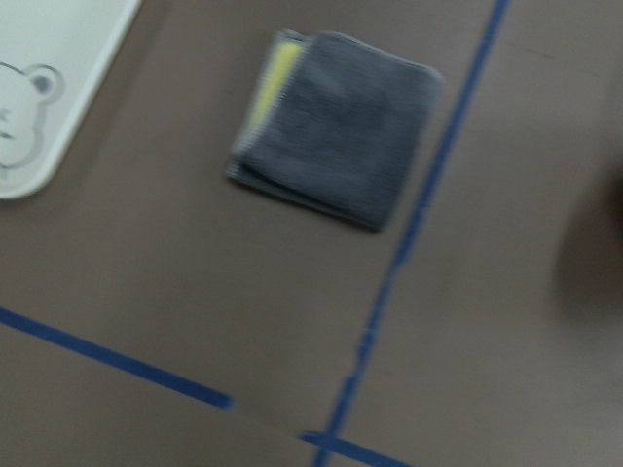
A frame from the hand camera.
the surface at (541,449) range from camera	0.311 metres.
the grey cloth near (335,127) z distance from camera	0.320 metres.
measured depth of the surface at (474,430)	0.311 metres.
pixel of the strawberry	No strawberry visible.
